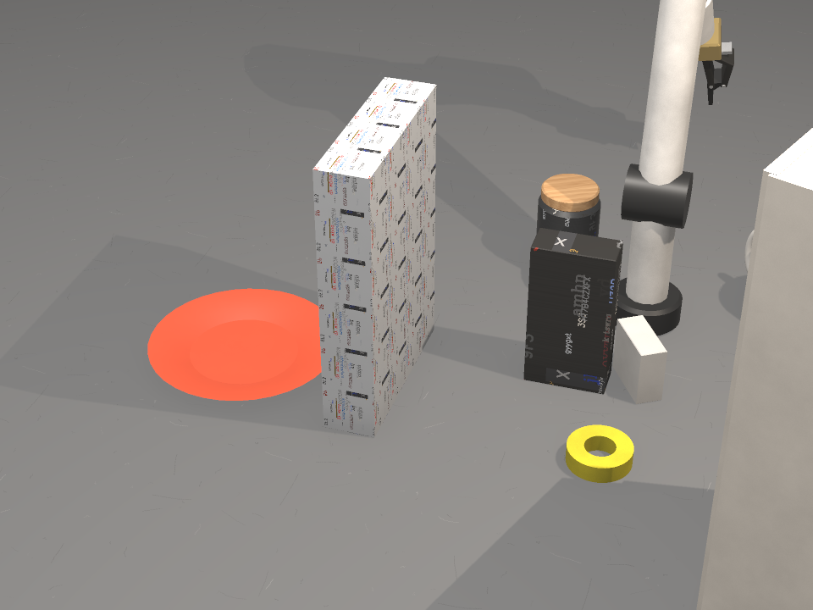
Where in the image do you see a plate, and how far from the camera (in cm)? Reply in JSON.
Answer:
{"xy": [238, 345], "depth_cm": 165.6}

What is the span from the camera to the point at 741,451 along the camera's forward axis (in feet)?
3.737

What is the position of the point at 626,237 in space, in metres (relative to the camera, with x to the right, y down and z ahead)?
(0.270, -0.083, 1.845)

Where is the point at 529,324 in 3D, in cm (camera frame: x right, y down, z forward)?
(12.9, 2.0, 156.6)

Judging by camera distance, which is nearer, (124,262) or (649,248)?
(649,248)

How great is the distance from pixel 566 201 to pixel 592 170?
0.296m

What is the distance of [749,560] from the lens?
1.186 metres

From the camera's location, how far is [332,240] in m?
1.409

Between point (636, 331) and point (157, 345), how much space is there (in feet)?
1.697

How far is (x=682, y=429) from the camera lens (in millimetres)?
1541

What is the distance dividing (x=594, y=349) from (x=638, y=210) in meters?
0.159

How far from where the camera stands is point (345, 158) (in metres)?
1.386

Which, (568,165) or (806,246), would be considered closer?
(806,246)

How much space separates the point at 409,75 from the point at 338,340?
0.833 meters

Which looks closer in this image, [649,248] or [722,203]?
[649,248]

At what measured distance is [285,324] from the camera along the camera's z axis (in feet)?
5.528

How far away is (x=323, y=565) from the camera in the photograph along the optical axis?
138.1cm

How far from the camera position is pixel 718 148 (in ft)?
6.662
